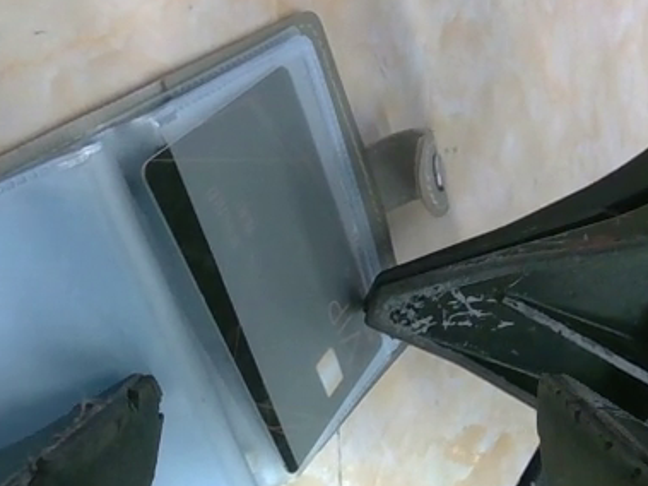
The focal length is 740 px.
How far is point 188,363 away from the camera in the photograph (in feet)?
0.53

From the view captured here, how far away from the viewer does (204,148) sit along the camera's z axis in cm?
16.2

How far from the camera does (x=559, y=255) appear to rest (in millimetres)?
179

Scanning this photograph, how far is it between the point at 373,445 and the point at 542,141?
0.532 ft

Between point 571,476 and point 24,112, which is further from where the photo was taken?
point 24,112

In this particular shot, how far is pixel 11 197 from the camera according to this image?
0.437ft

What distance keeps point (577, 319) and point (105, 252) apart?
0.12m

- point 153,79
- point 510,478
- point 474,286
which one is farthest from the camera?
point 510,478

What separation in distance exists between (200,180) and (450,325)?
78mm

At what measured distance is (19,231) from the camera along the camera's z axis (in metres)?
0.13

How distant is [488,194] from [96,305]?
175 millimetres

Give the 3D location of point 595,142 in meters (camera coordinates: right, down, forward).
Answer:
(0.135, -0.049, 0.365)

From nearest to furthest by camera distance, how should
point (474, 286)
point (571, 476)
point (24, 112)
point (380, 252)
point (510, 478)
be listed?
point (571, 476) < point (24, 112) < point (474, 286) < point (380, 252) < point (510, 478)

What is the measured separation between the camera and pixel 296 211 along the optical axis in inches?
7.26

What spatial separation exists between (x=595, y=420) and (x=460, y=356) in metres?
0.09

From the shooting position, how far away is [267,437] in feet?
0.59

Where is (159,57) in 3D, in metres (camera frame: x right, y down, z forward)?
(-0.036, -0.040, 0.166)

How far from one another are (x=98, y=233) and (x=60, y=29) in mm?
41

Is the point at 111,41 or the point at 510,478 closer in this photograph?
the point at 111,41

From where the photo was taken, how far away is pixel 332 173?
0.643 feet

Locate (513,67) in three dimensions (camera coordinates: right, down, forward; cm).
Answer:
(7.6, -6.9, 29.7)

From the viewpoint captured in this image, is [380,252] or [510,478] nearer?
[380,252]

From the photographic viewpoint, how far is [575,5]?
34.5cm
